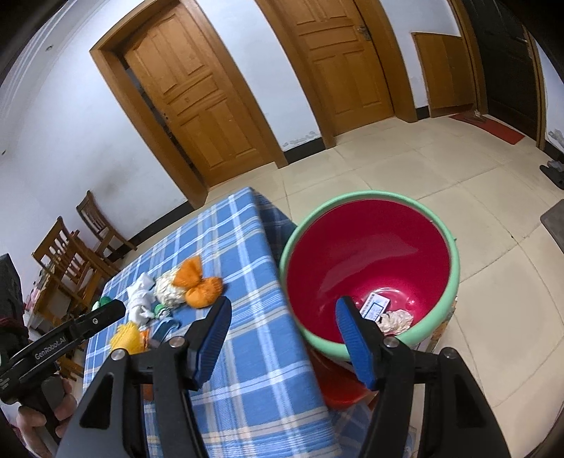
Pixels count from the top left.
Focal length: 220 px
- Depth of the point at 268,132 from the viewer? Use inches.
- 61.6 inches
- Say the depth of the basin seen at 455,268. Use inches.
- 6.9 inches
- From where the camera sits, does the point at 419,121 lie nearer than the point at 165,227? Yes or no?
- yes
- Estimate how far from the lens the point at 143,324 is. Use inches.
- 11.5 inches
